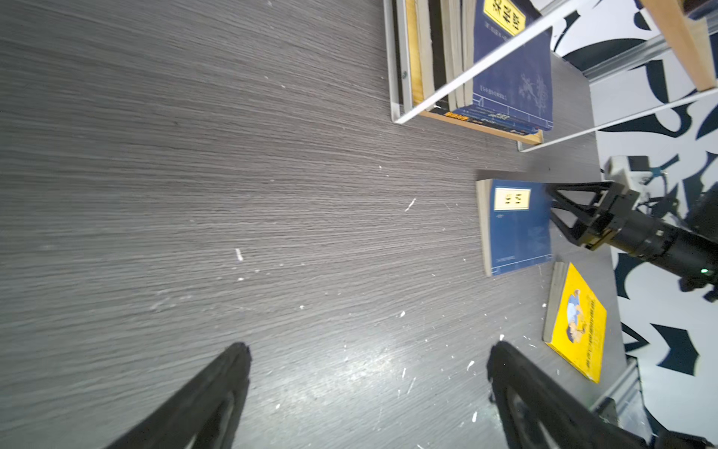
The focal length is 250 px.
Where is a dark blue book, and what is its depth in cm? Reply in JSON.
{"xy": [514, 203], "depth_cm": 39.2}
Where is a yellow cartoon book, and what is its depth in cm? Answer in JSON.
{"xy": [574, 329], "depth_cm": 46.6}
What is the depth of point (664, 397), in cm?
62.9
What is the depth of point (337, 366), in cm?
23.3
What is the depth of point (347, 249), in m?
0.250
